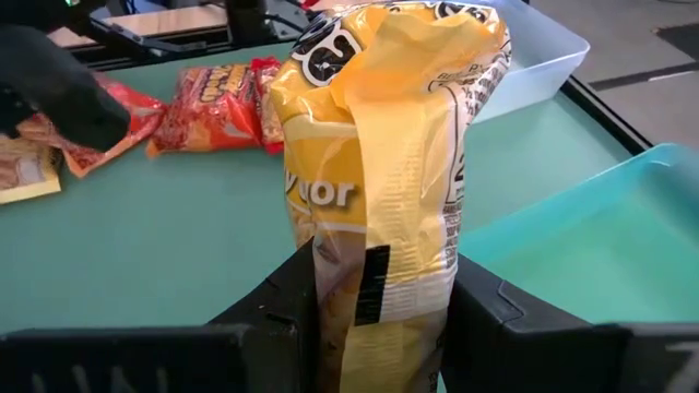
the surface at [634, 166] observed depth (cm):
30.1
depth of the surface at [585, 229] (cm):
32.3
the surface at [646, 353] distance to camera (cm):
3.6
